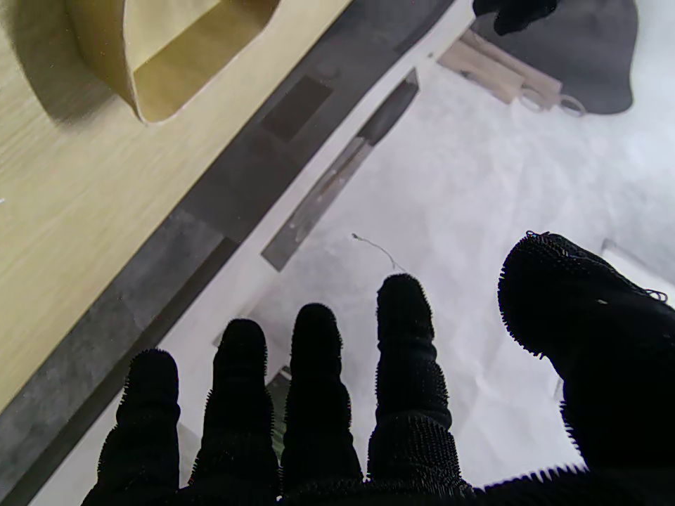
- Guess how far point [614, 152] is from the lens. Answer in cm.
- ~64 cm
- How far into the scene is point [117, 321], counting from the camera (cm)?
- ~43 cm
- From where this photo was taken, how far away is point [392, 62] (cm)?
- ~64 cm
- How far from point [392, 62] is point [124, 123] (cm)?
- ~49 cm
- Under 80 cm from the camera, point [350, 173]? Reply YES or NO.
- YES
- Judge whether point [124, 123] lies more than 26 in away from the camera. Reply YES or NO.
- NO
